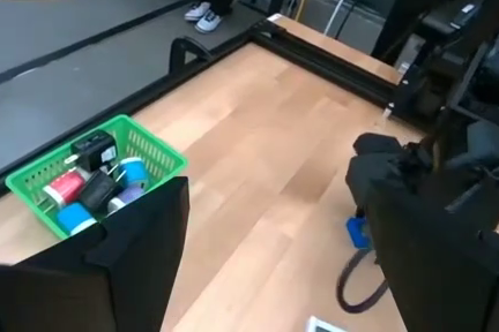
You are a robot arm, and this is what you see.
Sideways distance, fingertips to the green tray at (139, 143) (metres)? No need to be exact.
0.14 to the left
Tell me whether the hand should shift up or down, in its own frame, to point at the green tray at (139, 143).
down
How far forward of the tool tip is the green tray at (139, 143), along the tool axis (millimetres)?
332
